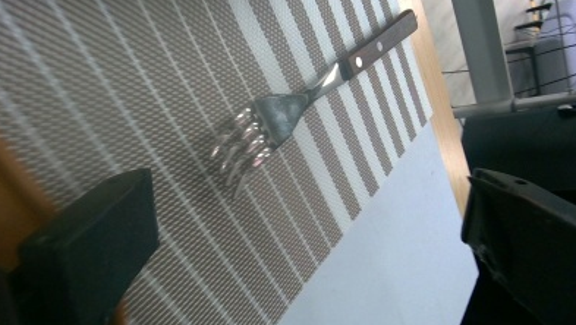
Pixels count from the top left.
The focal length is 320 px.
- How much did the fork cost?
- Can't tell from the photo.
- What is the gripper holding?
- The gripper isn't holding anything.
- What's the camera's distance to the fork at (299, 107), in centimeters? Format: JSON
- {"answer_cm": 15.1}
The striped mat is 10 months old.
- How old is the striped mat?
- 10 months.
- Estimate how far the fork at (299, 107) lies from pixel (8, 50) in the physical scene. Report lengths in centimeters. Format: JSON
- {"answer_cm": 10.5}
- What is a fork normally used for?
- It is used for picking up and eating food.
